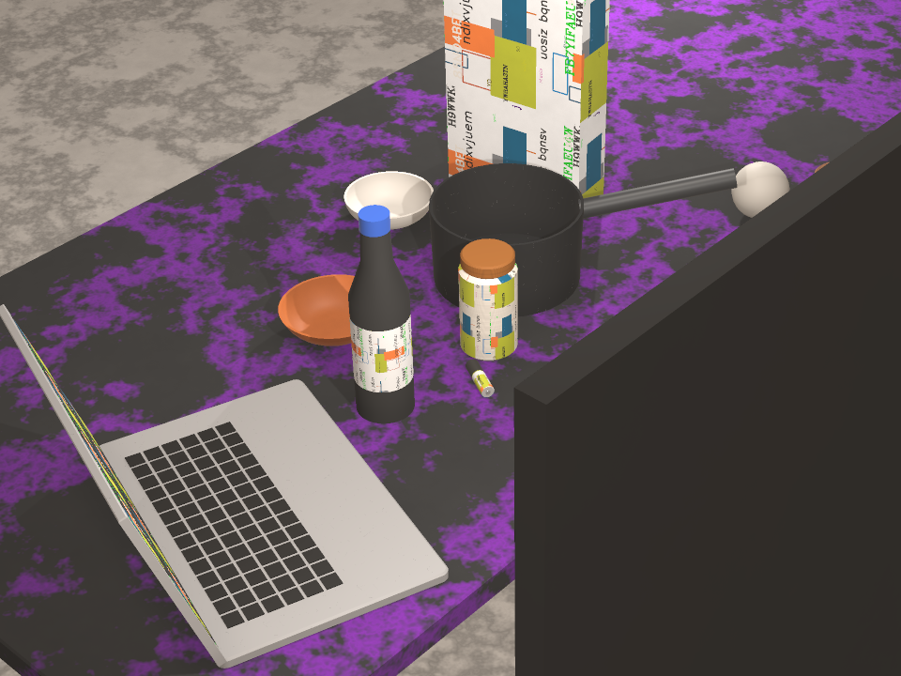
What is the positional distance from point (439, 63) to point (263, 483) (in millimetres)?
896

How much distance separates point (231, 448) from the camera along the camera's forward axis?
66.66 inches

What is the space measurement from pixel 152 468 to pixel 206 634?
0.905 feet

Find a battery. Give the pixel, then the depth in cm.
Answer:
[480,378], 177.2 cm

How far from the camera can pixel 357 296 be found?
1.66 metres

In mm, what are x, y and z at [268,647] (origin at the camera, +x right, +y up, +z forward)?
(-156, -266, 1486)

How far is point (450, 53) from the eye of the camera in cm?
201.6

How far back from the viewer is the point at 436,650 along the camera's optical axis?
2.44 metres

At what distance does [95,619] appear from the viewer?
1528mm

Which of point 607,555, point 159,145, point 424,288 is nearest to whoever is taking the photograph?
point 607,555

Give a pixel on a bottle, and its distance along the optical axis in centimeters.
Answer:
(380, 325), 166.6 centimeters

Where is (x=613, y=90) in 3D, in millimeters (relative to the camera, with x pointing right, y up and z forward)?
(216, 328, 2289)

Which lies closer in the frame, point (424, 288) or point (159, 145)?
point (424, 288)

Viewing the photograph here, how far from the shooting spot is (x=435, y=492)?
165.3 cm

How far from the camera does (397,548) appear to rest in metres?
1.57

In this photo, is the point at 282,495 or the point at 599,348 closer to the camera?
the point at 599,348

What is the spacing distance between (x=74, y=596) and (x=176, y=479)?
0.535 ft

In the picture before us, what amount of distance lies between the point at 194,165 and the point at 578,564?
9.017 ft

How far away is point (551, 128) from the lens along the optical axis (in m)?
1.98
